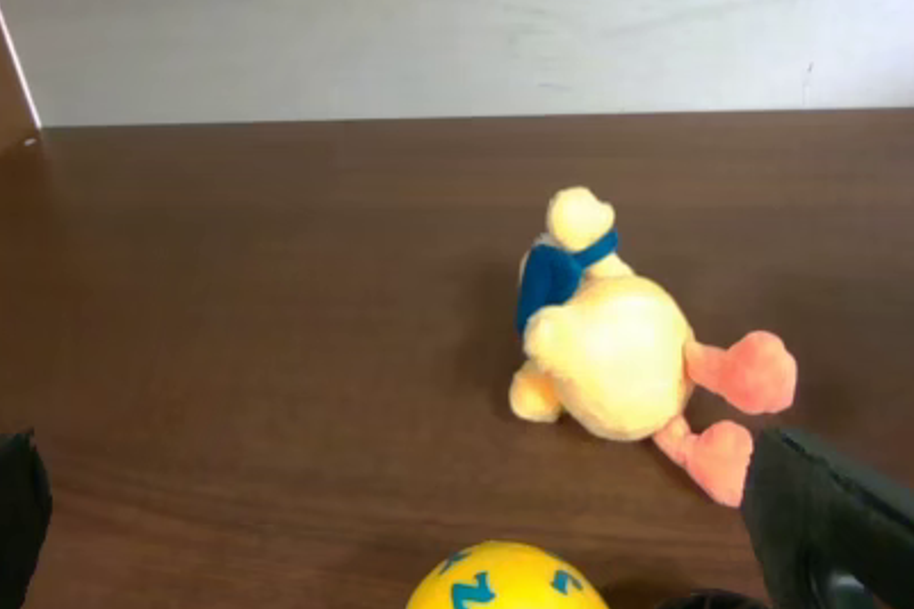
Measured left/right from the fingertips, the ball sits 1.1 in right.
Measured along the approach axis, the fingertips are short of the ball by 2.5 in.
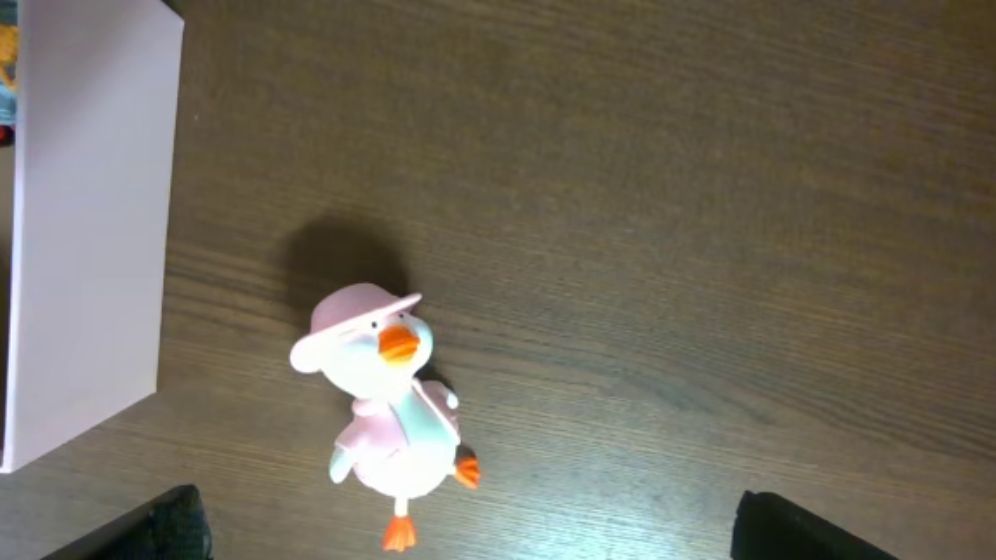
Measured left/right from the fingertips, the plush duck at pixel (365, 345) sits 2.0 in left.
Measured along the approach axis, the fingertips are short of the plush duck by 5.8 in.
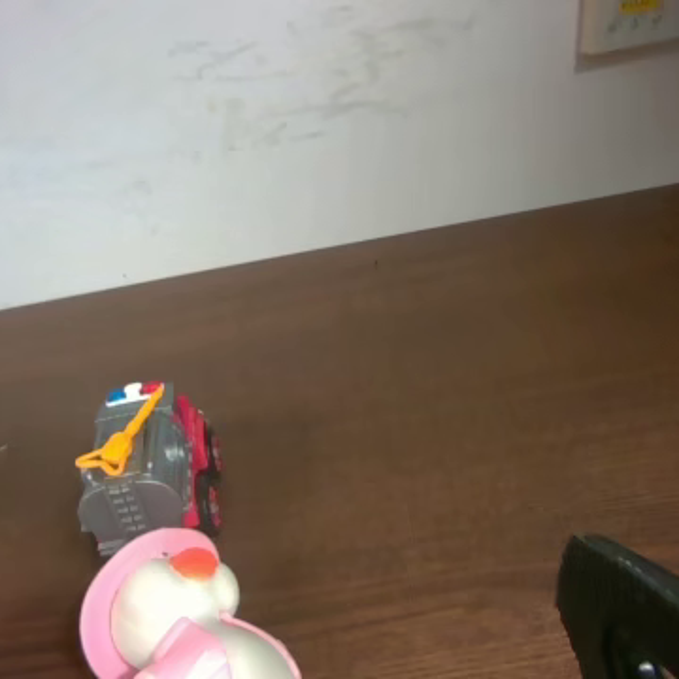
Measured left/right from the fingertips, the plush duck sits 1.8 in left.
Measured along the approach axis, the fingertips are short of the plush duck by 3.6 in.
